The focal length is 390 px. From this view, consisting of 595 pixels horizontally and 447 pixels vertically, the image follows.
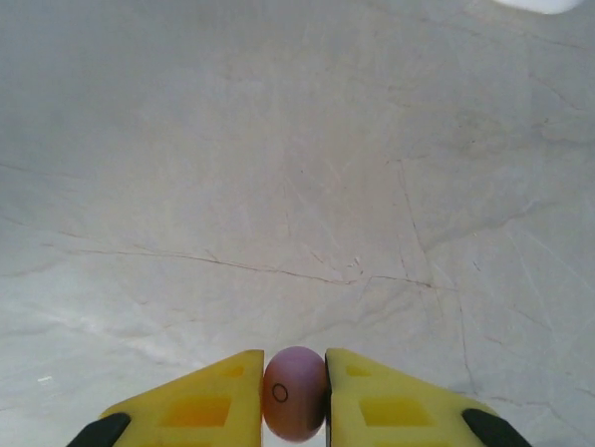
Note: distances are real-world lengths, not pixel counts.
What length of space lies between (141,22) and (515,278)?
7.88 inches

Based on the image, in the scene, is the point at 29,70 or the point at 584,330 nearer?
the point at 29,70

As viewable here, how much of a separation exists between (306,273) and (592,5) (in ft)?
0.551

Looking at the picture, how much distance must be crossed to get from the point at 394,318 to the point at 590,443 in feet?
0.375

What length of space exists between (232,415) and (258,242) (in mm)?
115

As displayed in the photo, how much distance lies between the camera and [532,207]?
177 millimetres

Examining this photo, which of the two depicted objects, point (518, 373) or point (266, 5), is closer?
point (266, 5)

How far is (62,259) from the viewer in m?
0.172

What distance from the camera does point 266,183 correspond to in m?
0.172

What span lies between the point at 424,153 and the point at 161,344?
14.6cm

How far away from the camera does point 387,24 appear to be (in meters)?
0.167

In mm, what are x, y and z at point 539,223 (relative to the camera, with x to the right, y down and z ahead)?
(109, 0, 178)

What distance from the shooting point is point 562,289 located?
0.596 ft

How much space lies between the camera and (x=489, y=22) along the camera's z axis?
0.551ft

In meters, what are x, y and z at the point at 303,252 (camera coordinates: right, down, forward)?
(0.003, 0.013, 0.176)

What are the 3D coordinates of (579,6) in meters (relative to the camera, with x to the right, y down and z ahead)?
(0.120, -0.093, 0.169)

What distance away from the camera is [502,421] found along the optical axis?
61 mm

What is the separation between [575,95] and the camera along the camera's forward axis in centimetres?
17.2

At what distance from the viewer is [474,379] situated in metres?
0.185

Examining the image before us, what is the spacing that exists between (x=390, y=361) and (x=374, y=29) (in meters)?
0.148
